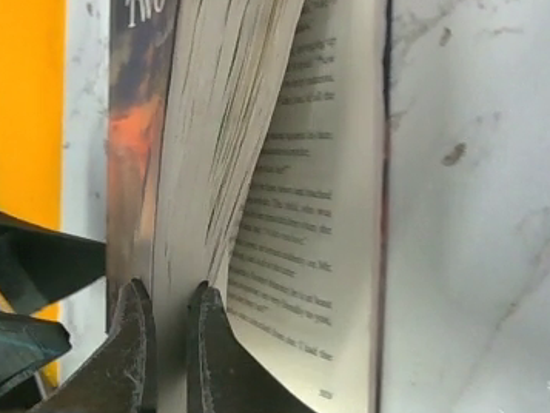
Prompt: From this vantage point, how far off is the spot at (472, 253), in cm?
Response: 14.7

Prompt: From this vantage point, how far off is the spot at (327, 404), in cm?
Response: 19.1

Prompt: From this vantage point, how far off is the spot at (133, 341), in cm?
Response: 10.1

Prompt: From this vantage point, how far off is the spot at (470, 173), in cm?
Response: 14.6

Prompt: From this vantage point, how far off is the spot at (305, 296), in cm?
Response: 19.7

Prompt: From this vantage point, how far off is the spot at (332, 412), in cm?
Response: 18.9

